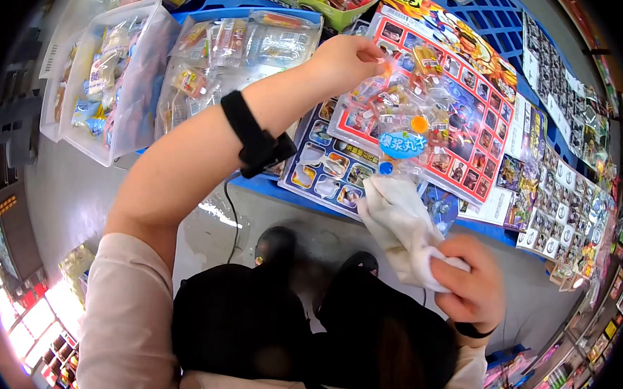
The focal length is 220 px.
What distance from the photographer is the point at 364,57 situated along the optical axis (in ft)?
0.797

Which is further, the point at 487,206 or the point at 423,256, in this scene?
the point at 487,206

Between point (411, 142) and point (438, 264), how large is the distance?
18.8cm

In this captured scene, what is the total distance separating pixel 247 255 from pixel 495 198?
66.8 cm

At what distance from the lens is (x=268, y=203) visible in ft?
1.786

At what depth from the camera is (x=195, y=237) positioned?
57.1cm

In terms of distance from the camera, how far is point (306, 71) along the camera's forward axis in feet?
0.582

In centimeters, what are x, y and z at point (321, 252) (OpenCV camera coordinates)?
(2.7, 15.7, 57.9)

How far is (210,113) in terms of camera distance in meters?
0.161

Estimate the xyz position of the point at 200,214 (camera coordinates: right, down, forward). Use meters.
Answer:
(-0.309, 0.055, 0.550)

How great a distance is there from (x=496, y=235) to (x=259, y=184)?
58.3 cm

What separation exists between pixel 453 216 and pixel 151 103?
25.02 inches

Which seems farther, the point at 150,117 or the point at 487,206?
the point at 487,206

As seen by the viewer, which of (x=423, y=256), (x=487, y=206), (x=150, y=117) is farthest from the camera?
(x=487, y=206)

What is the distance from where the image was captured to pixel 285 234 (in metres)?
0.530

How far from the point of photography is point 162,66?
281 millimetres

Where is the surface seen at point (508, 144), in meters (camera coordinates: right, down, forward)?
(0.452, -0.117, 0.336)

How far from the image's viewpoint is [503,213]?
14.97 inches

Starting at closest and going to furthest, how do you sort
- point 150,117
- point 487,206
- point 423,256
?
1. point 423,256
2. point 150,117
3. point 487,206

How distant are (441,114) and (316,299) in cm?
58.2

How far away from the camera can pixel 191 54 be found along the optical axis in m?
0.280

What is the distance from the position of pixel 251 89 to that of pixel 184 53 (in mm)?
239
